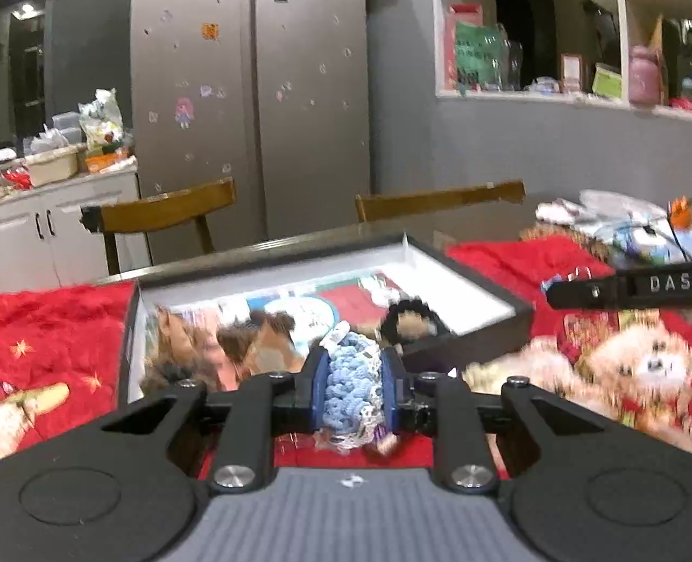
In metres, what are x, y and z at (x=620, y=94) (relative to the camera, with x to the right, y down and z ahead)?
(0.680, -0.454, 0.749)

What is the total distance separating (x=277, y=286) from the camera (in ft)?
1.42

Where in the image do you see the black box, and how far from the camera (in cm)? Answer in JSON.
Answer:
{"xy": [468, 295], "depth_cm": 38.8}

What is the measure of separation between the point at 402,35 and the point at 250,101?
0.65 metres

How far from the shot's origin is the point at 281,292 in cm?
42.1

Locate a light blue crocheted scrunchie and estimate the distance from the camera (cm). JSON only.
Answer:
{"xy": [351, 382], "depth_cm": 14.2}

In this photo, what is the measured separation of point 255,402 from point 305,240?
1.860 ft

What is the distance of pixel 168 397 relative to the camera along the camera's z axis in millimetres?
91

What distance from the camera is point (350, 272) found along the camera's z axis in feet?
1.51

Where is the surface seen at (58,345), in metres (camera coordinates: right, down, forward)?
(-0.295, 0.069, 0.334)

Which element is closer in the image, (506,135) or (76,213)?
(506,135)

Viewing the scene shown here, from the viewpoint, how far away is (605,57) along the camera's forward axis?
857 mm

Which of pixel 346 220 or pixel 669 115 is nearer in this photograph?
pixel 669 115

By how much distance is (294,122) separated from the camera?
141.6 centimetres

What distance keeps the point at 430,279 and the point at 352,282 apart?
3.38 inches

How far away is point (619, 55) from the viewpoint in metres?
0.81

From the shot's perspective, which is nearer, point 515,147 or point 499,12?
point 515,147

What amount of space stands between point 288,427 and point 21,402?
317mm

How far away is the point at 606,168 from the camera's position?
2.753ft
